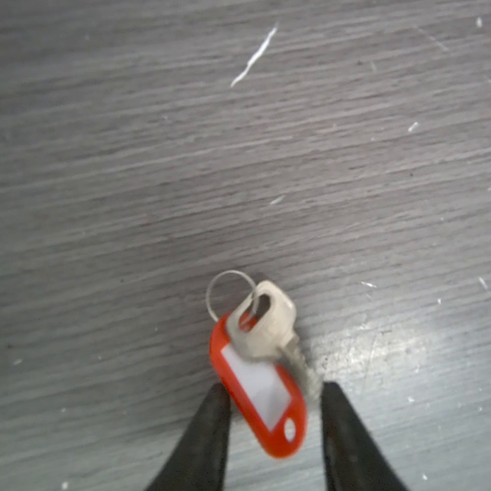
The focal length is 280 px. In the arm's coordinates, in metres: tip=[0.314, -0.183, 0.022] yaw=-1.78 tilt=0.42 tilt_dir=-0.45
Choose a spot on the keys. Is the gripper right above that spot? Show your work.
Keys: pixel (265, 331)
Going straight down, the gripper lands at: (270, 402)
Gap right in the picture ≈ -0.001 m
Gap up in the picture ≈ 0.021 m
Picture right, in the arm's axes = (cos(yaw), sin(yaw)) = (cos(-1.78), sin(-1.78)) = (-0.208, -0.978)
Picture up, in the arm's axes = (-sin(yaw), cos(yaw)) = (0.978, -0.208)
Move = gap right × picture right + gap up × picture up = -0.001 × (-0.208, -0.978) + 0.021 × (0.978, -0.208) = (0.021, -0.003) m
Goal = tip + move = (0.314, -0.183) + (0.021, -0.003) = (0.335, -0.186) m
Length of the move = √(0.021² + (-0.003)²) = 0.021 m
Lined up (within 0.02 m)? 0.021 ≥ 0.02, so no
